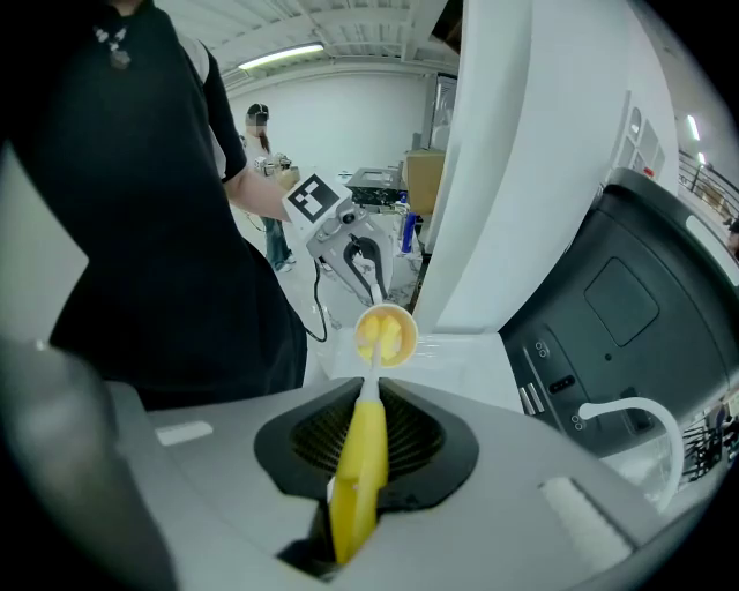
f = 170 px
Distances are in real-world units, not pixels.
Judging from the image, how far is the spot at pixel 408,226 from the spot at pixel 322,155? Tell me briefly. It comes to 349.7 centimeters.
camera to the spot at pixel 411,184 distance pls
Tell me briefly. The camera is 116.3 centimeters from the spot at pixel 411,184.
Compared with the spot at pixel 306,208, is the spot at pixel 343,134 closer to the camera? (yes/no) No.
